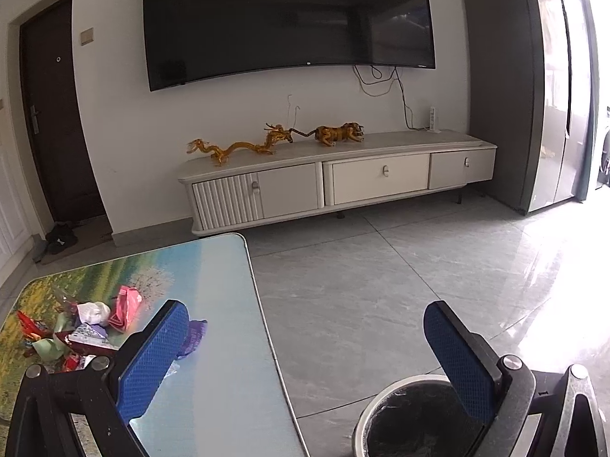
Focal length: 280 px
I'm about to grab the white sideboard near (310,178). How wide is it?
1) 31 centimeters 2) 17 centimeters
1) 31 centimeters
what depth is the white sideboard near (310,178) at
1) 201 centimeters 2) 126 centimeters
2) 126 centimeters
